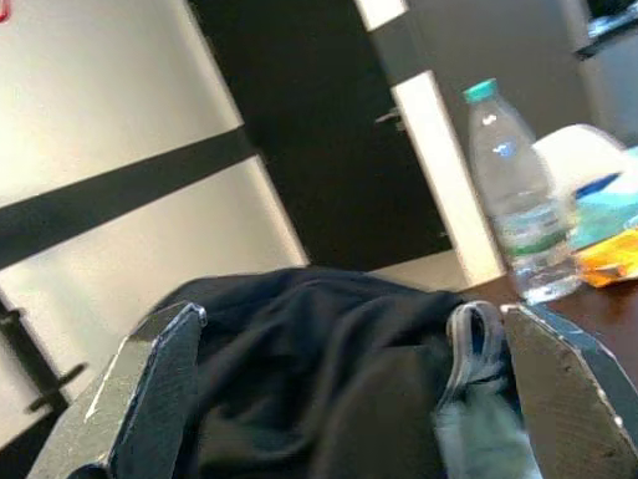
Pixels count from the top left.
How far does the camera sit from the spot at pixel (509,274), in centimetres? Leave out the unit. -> 76.3
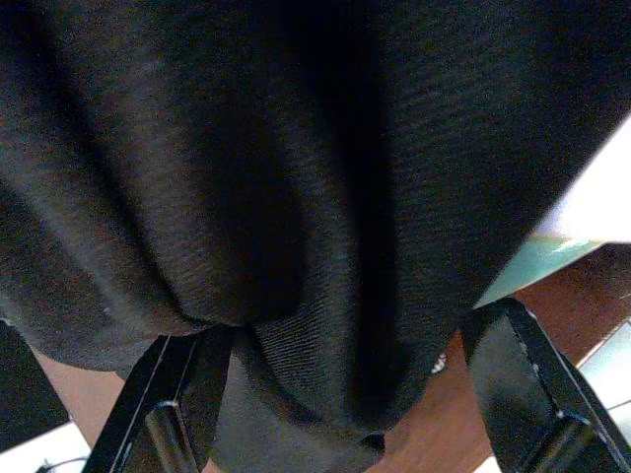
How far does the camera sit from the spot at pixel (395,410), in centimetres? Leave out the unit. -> 8.1
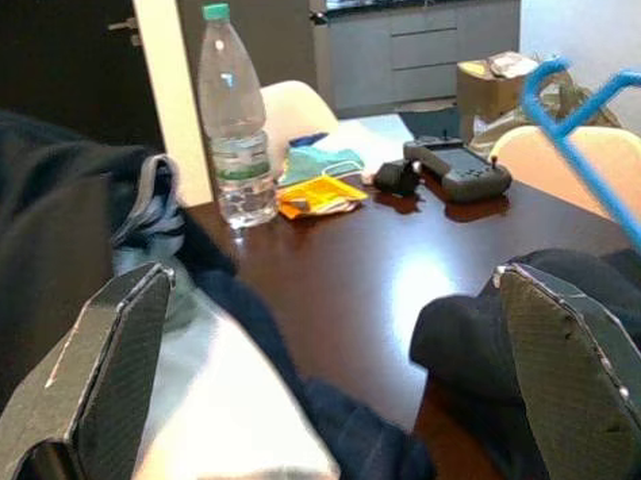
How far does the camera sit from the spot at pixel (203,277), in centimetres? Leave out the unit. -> 31.0
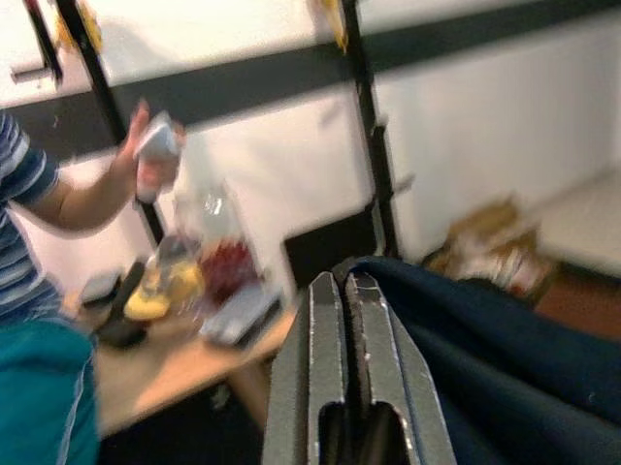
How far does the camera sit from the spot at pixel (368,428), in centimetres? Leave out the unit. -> 6.2
